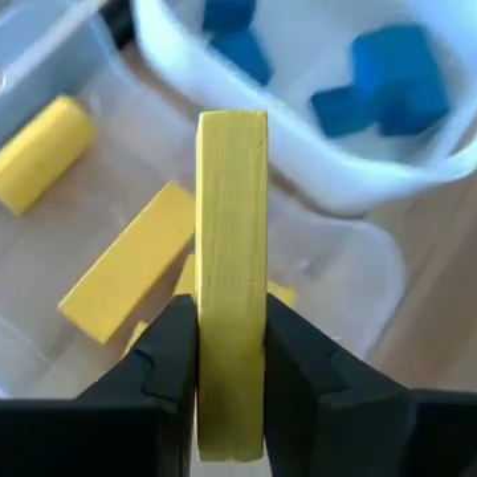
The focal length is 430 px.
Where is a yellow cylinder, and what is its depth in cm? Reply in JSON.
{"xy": [35, 154], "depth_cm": 21.5}
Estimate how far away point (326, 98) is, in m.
0.26
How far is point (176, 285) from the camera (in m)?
0.23
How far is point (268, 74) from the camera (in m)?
0.25
